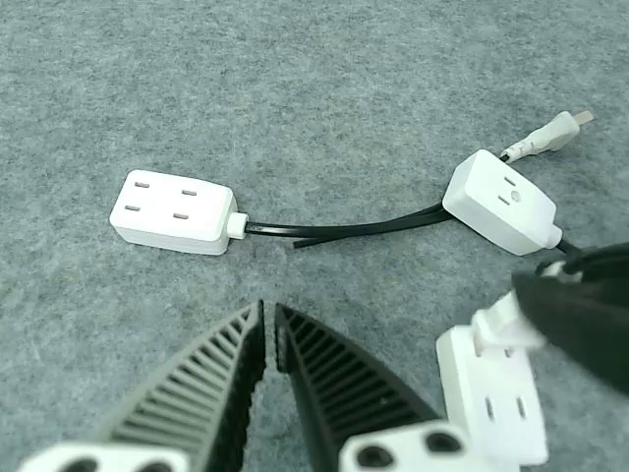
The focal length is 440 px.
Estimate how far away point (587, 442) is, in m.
0.175
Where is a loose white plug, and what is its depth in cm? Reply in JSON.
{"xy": [556, 131], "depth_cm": 23.6}
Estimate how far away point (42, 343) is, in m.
0.179
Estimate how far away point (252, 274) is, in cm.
20.2
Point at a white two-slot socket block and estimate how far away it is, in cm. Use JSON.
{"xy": [175, 209], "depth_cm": 19.2}
